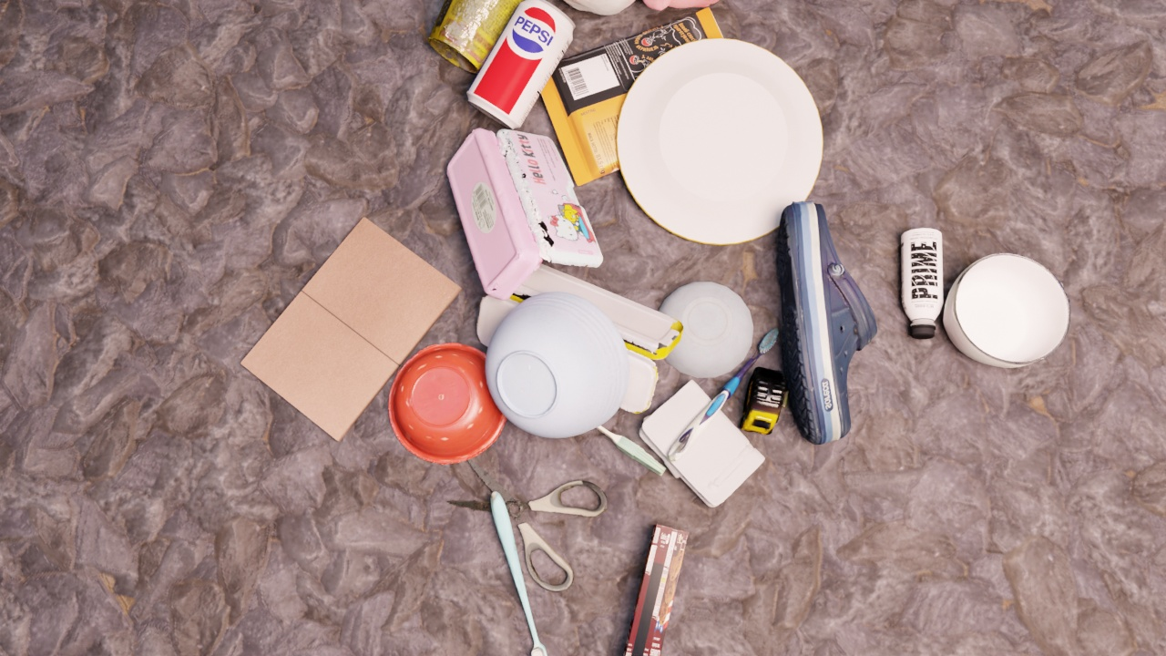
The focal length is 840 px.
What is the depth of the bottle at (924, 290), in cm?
88.3
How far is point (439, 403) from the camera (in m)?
0.850
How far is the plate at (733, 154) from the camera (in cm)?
91.5
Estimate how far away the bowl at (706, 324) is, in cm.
88.2
